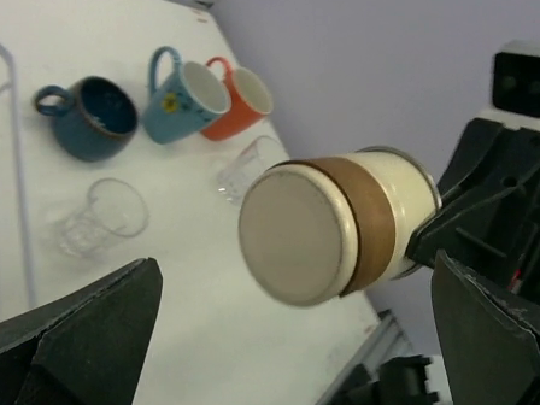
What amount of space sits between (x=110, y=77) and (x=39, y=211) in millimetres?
246

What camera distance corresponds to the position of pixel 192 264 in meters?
0.600

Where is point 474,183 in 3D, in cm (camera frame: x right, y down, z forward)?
(12.0, -1.1, 26.6)

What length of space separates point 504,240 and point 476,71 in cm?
60.9

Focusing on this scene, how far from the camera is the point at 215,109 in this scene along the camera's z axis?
64.7 cm

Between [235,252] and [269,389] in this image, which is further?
[235,252]

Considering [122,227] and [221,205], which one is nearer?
[122,227]

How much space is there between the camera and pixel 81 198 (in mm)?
526

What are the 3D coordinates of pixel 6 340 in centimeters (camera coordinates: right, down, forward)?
(-4.7, 2.5, 8.8)

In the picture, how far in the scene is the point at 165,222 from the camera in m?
0.602

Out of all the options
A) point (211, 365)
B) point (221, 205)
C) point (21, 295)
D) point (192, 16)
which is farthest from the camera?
point (192, 16)

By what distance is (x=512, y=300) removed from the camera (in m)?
0.097

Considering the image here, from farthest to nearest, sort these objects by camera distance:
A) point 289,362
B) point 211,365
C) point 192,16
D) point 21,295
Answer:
point 192,16 > point 289,362 > point 211,365 > point 21,295

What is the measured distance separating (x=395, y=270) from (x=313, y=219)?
0.056 meters

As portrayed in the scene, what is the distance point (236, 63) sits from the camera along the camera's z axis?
0.959 m

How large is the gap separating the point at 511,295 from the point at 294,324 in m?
0.613

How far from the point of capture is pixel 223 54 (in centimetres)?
92.6

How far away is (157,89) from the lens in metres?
0.665

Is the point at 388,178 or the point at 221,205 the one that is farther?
the point at 221,205

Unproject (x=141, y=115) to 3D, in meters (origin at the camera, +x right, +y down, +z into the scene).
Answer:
(-0.175, -0.120, 0.667)

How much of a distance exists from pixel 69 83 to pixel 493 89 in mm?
492

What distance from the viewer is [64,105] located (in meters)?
0.514

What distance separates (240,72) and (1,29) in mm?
308
